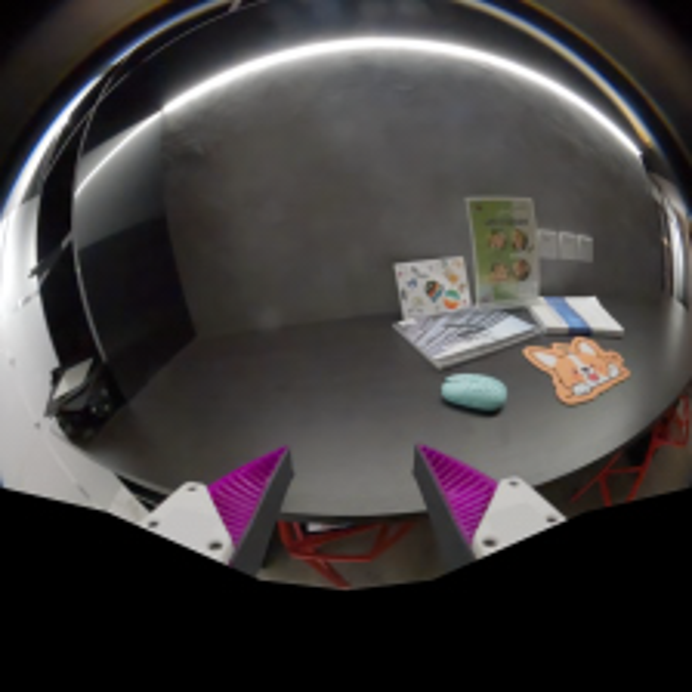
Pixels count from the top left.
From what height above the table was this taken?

The camera is at 27.5 cm.

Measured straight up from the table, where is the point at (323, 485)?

Its height is 0.0 cm.

